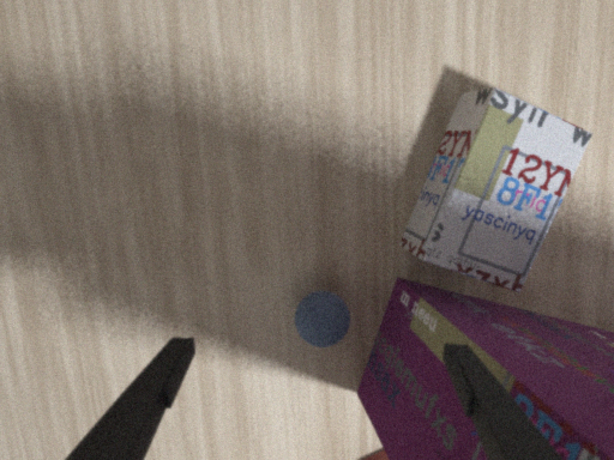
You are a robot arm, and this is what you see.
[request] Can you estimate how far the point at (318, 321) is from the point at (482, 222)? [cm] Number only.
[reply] 9.3
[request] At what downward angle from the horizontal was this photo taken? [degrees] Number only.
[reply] 74
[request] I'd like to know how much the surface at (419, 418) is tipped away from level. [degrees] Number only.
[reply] 90
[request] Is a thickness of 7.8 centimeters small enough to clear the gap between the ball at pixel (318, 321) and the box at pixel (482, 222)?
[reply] No
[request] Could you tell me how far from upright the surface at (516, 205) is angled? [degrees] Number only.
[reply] 90
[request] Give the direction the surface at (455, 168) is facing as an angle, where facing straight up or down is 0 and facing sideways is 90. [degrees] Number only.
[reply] 89
